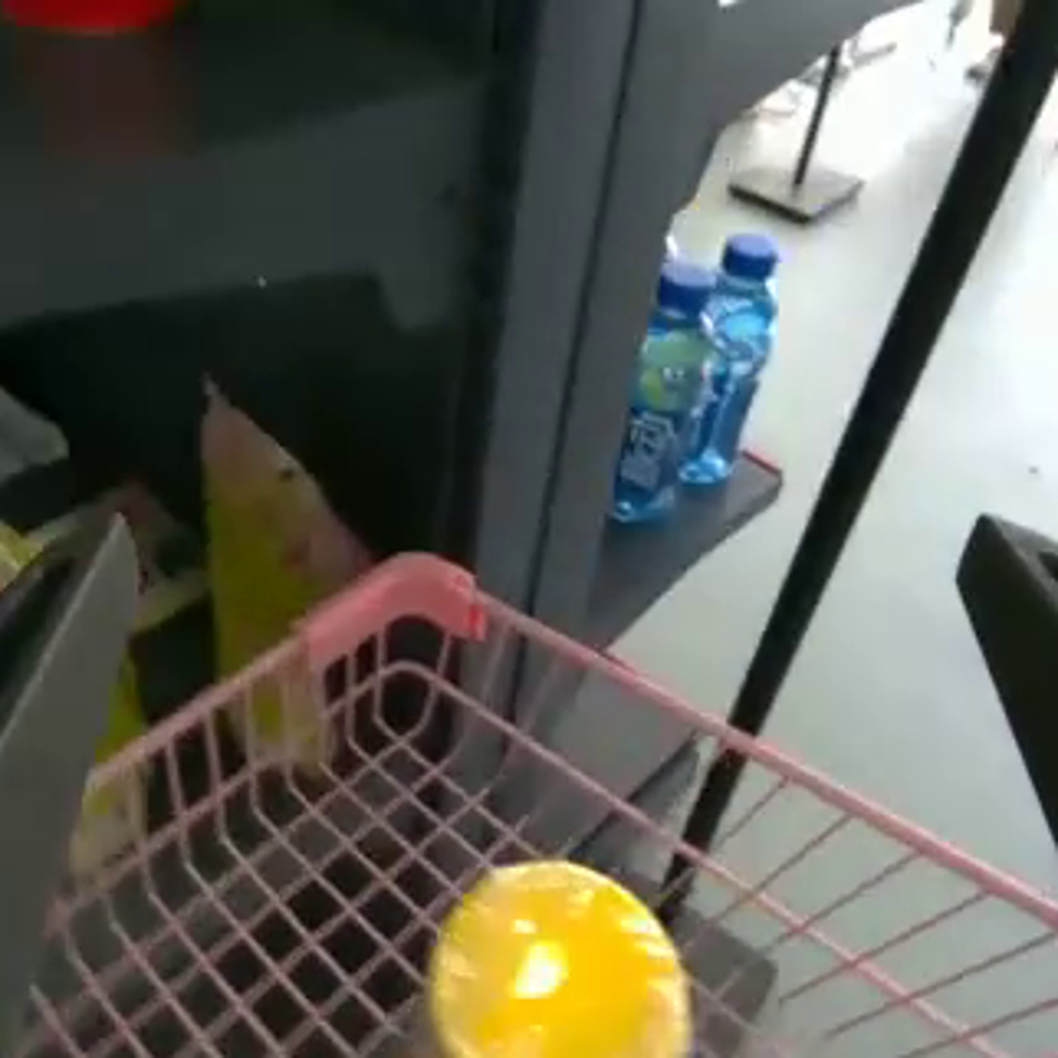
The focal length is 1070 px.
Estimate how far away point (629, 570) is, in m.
0.827
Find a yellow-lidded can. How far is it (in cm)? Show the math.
Position in the image: (553, 974)
Edges: (428, 1003), (688, 1003)
Size in the image = 688 - 428 = 260 px
Real size ≈ 7.5 cm
Distance from the camera = focal length * real size / size in the image = 1070 * 7.5 / 260 = 30.9 cm
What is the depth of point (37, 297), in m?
0.305
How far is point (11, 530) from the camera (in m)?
0.769
